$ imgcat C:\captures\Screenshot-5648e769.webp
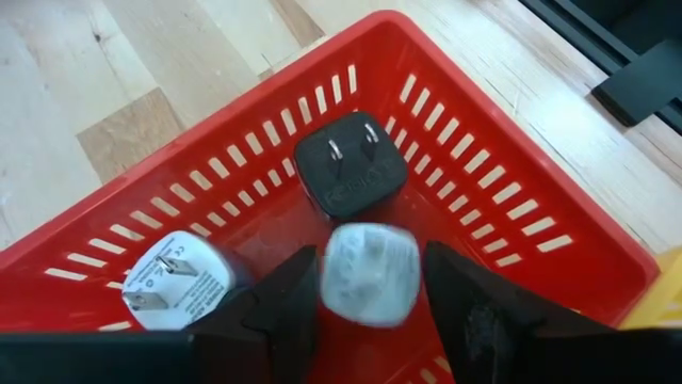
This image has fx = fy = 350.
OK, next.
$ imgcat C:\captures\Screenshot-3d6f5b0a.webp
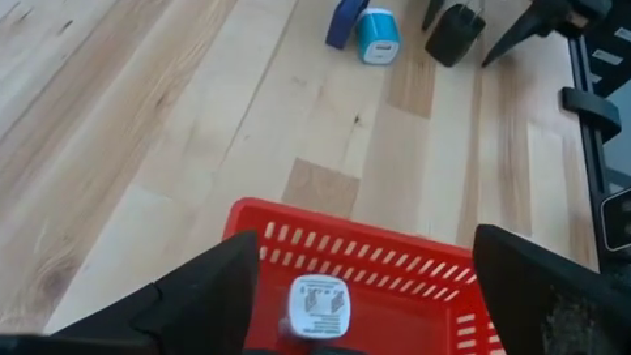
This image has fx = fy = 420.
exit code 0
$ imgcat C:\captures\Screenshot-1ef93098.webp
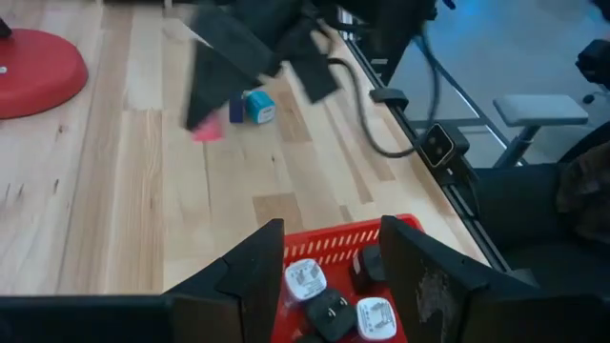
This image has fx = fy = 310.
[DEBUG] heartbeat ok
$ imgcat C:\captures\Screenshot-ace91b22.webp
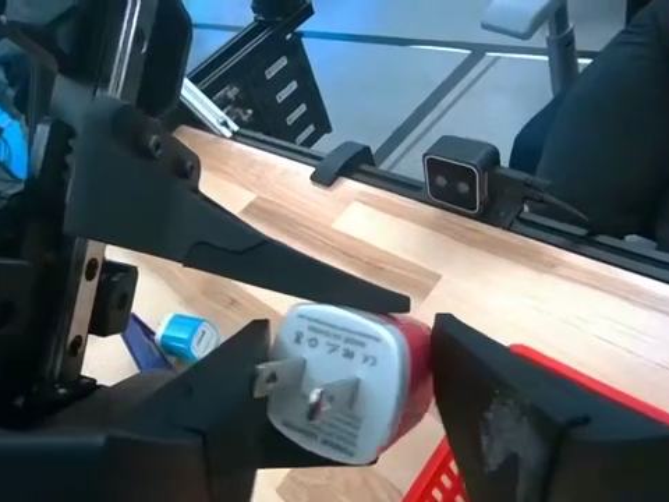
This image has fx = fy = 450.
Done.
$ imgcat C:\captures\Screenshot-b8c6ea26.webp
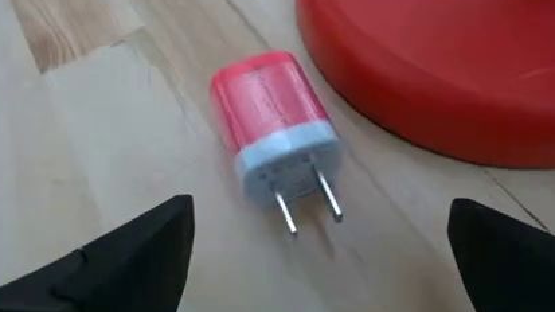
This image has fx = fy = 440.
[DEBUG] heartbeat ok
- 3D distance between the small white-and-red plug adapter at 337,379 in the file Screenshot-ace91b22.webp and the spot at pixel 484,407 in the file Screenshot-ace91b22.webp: 1.1 inches
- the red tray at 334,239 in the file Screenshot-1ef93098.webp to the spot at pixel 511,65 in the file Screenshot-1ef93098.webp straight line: 125.7 inches
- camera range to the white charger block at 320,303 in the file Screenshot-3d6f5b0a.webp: 8.0 inches
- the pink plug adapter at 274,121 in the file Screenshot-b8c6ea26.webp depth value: 4.5 inches
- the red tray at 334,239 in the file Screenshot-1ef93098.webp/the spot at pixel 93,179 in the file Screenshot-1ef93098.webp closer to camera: the red tray at 334,239 in the file Screenshot-1ef93098.webp
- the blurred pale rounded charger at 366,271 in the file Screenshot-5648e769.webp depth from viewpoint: 3.9 inches
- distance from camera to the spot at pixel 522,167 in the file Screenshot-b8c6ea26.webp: 5.3 inches
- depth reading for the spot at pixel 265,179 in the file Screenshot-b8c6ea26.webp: 4.6 inches
